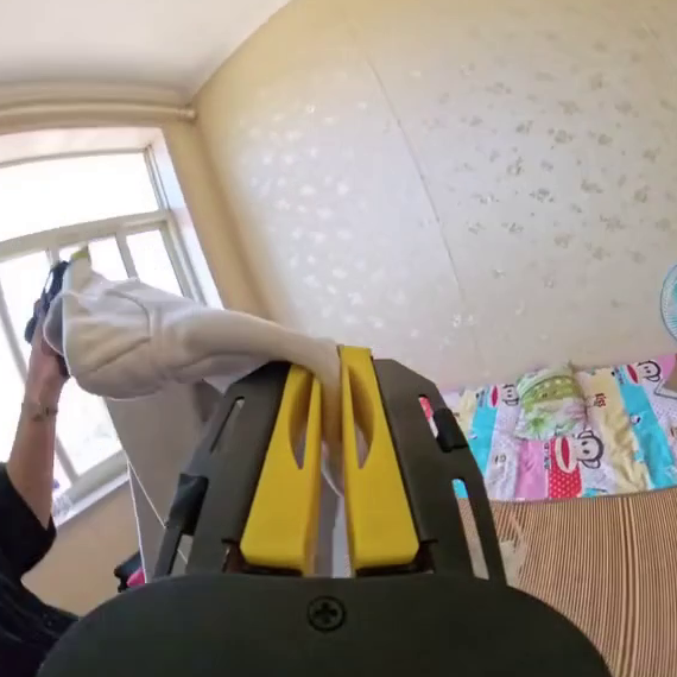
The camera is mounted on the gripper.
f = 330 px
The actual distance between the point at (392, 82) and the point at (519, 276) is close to 1.19 m.
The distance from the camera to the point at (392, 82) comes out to 1.46 m.
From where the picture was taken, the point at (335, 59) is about 1.54 m away.
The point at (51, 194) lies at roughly 1.59 m from the camera.
